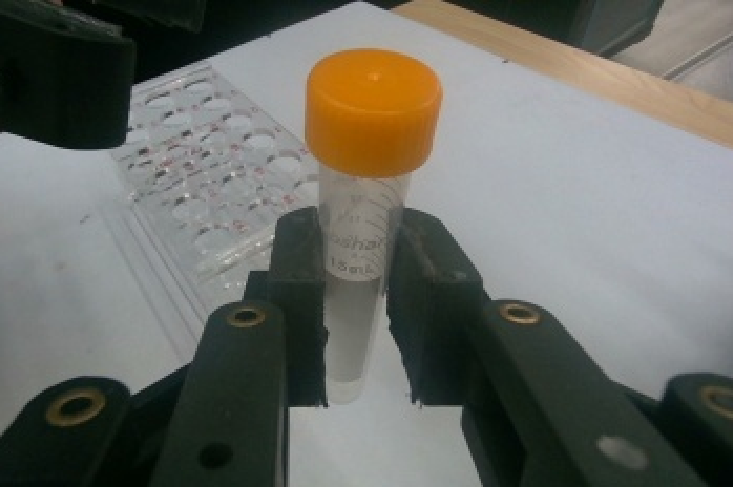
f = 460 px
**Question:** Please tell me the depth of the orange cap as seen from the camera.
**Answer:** Approx. 6.0 centimeters.

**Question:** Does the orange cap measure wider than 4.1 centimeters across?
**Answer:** Nope.

